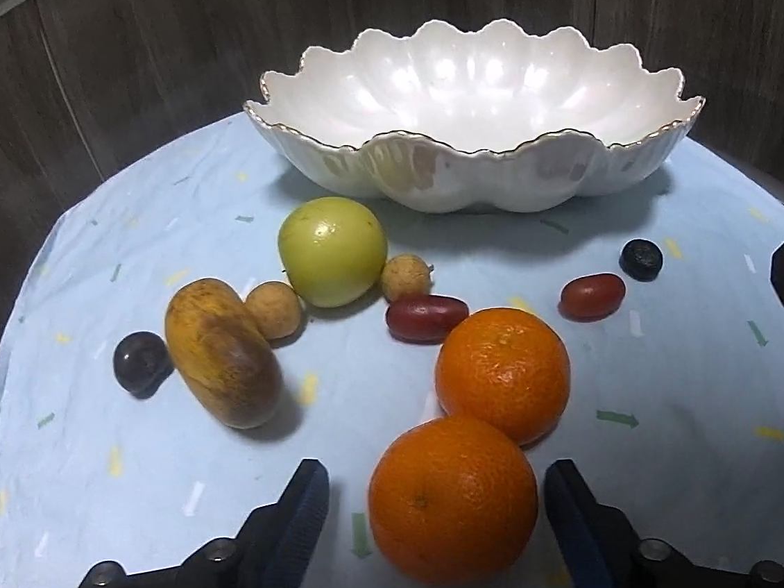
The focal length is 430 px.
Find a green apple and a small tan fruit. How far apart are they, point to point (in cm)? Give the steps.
Green apple: pixel (329, 241), depth ~ 16.4 cm
Small tan fruit: pixel (406, 275), depth ~ 17.6 cm
Difference in the image plane ~ 3.3 cm
Depth difference = 17.6 - 16.4 = 1.2 cm
Straight-line distance = sqrt(difference in the image plane**2 + depth difference**2) = sqrt(3.3**2 + 1.2**2) = 3.5 cm
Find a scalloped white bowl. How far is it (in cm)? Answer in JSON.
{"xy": [438, 119], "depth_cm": 30.5}
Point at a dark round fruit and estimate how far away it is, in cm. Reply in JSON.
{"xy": [141, 359], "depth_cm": 15.7}
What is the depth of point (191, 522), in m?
0.130
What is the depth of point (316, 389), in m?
0.164
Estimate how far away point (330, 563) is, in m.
0.121
